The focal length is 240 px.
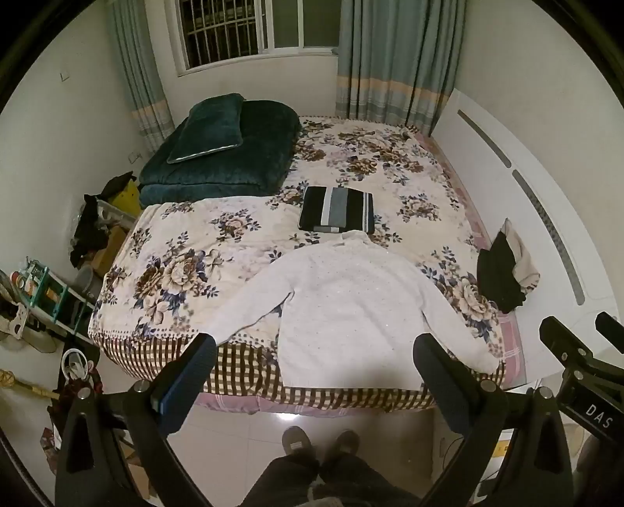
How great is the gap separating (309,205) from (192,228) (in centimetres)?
52.3

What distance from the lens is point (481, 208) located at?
1.047 m

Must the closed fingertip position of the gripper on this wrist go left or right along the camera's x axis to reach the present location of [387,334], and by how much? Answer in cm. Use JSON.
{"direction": "right", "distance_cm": 23.1}

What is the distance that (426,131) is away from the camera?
1.597m

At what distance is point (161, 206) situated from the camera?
3.440 ft

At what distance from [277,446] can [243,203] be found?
1.152 meters

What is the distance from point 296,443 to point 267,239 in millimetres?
905

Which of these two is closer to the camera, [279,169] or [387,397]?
[387,397]

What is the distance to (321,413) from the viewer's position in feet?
2.166

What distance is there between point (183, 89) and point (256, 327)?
2.045m

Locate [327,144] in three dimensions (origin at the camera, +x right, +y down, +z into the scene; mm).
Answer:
(76, -697, 1287)

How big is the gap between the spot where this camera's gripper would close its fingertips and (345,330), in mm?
623

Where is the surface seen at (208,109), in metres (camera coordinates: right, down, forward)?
(-0.639, -0.924, 1.110)

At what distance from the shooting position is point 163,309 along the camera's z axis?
0.747m

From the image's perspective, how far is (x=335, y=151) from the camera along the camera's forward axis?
124.9 cm

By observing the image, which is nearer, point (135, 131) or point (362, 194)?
point (362, 194)

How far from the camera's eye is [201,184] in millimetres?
1026

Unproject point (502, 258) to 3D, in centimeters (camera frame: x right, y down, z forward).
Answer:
(79.9, -2.0, 79.1)

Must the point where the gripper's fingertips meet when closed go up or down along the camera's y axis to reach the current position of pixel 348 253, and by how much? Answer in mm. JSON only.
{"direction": "up", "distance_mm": 71}

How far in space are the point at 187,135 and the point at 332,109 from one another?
1193 mm

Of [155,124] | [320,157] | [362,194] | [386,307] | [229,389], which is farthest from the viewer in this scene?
[155,124]

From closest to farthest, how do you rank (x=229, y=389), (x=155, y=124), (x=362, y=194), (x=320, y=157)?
(x=229, y=389), (x=362, y=194), (x=320, y=157), (x=155, y=124)

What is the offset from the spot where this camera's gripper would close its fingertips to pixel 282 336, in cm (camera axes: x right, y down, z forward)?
(-9.7, 18.7, 56.8)

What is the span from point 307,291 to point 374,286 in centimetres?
22.9

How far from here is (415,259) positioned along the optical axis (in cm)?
89.0

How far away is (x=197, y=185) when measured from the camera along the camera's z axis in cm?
102.6

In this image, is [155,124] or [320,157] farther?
[155,124]
